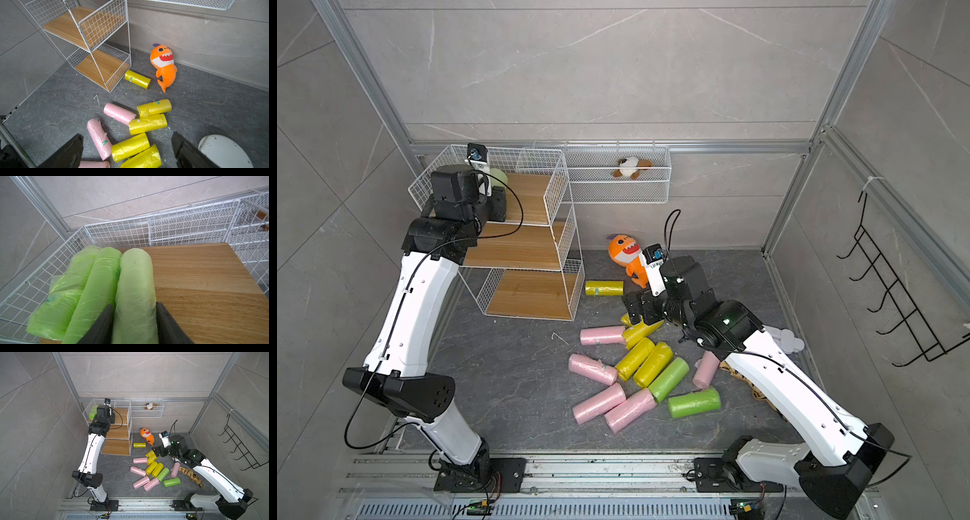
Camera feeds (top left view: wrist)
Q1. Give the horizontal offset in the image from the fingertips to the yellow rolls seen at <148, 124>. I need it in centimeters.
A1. right by 6.6cm

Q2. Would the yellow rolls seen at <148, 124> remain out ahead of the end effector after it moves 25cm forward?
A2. no

